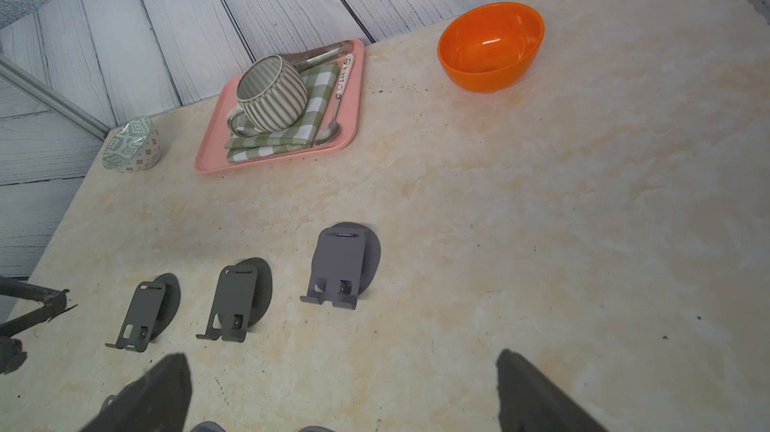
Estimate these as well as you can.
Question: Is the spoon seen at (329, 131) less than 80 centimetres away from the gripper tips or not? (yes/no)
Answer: yes

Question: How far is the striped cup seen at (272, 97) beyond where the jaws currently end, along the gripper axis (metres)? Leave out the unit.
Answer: 0.381

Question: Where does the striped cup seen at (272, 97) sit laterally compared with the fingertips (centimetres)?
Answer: left: 10.3

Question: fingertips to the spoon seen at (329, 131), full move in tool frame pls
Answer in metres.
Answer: left: 0.024, down: 0.062, forward: 0.375

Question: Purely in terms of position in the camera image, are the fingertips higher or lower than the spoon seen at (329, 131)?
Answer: lower

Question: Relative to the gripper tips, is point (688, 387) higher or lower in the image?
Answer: lower

